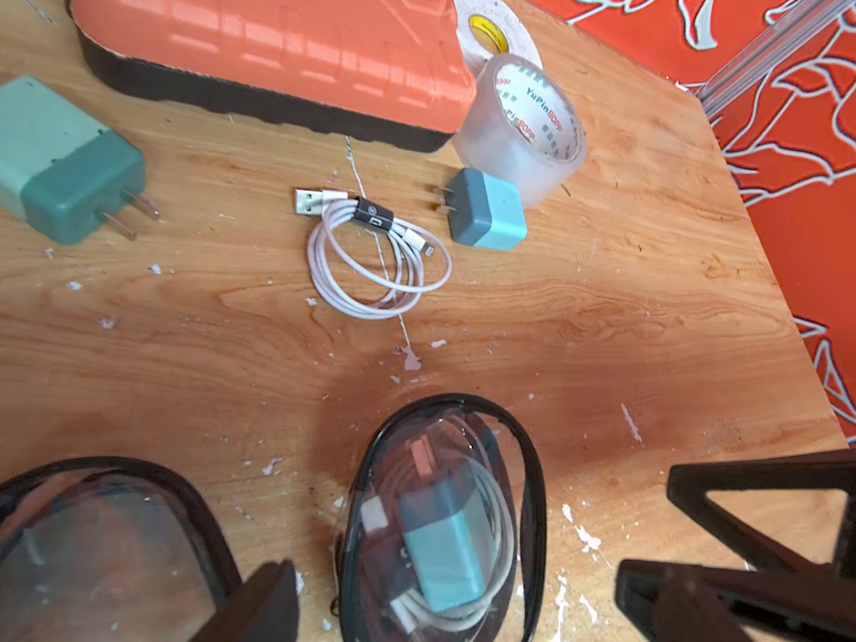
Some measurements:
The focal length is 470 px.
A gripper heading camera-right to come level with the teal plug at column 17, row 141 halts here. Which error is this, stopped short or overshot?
overshot

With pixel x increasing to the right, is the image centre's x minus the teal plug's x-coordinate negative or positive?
positive

